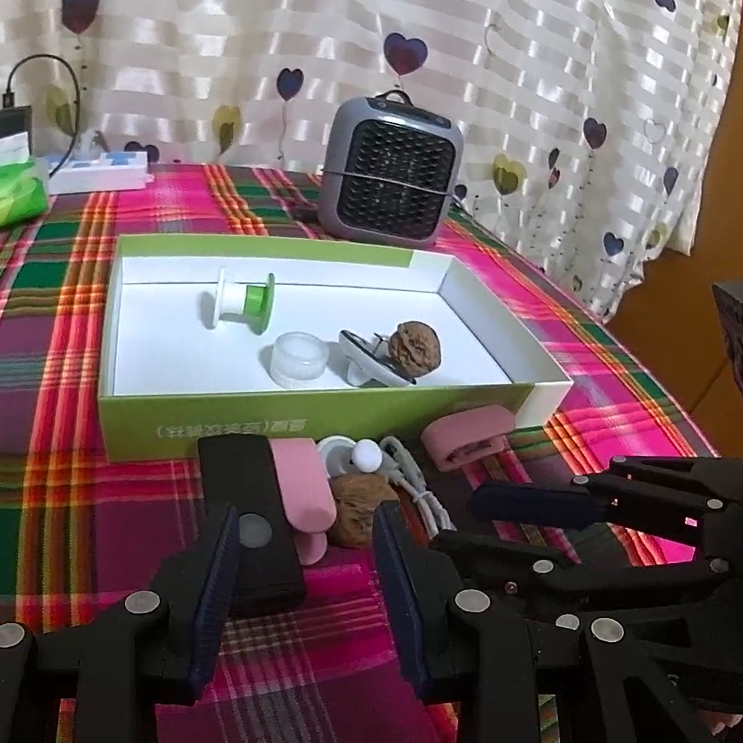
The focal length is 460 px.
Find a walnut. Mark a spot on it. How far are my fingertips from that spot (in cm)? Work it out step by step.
Where the fingertips would meet: pixel (304, 515), depth ≈ 13.1 cm
Walnut: pixel (414, 349), depth ≈ 24.4 cm
Forward = object depth - fingertip depth = 24.4 - 13.1 = 11.3 cm
Right of the fingertips ≈ 6.0 cm
Down from the fingertips ≈ -6.0 cm
Distance = √(forward² + right² + down²) = √(11.3² + 6.0² + (-6.0)²) = 14.1 cm
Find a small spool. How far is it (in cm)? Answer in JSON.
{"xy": [236, 299], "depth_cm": 25.5}
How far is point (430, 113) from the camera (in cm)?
33.2
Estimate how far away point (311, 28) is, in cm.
42.7
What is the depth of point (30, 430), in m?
0.175
